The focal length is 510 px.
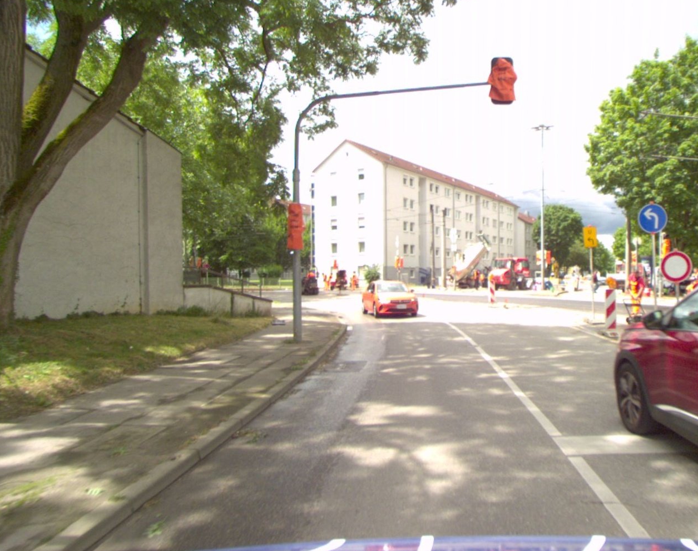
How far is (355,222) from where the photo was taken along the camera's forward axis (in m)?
58.8

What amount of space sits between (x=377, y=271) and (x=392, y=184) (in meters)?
10.9

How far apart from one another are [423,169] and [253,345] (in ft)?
194

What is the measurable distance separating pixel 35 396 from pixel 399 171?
5444cm

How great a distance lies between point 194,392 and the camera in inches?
297

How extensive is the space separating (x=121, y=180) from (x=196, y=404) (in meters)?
8.24

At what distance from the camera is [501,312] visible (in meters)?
21.5

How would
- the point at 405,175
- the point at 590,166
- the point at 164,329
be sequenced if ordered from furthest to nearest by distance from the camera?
the point at 405,175, the point at 590,166, the point at 164,329

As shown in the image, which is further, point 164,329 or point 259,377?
point 164,329

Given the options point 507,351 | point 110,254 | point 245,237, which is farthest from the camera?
point 245,237

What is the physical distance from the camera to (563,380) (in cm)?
784

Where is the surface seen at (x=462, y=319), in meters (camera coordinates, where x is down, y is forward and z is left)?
(1.74, 19.28, -4.56)

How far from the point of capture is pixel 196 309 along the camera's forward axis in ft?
49.5

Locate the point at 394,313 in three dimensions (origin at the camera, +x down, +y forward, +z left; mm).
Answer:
(1473, 19217, -1877)

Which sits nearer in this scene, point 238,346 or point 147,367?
point 147,367

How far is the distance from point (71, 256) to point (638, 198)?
82.4 ft

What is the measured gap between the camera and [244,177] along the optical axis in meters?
14.4

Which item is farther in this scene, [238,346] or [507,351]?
[238,346]

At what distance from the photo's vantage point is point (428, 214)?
63955 millimetres

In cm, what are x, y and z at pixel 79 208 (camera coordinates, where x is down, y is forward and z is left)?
(-146, 1234, 579)

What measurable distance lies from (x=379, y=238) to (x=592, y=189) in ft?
98.6

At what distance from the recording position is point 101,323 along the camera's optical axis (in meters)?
12.3

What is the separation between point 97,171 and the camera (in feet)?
41.9
